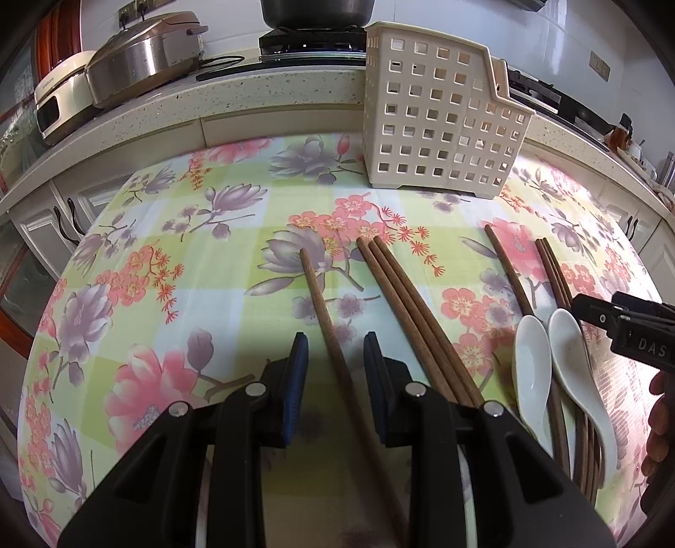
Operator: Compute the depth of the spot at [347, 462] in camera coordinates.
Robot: Roughly 9.6 centimeters
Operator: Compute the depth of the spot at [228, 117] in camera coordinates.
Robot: Roughly 25.5 centimeters
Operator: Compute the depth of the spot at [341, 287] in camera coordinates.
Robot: Roughly 15.7 centimeters
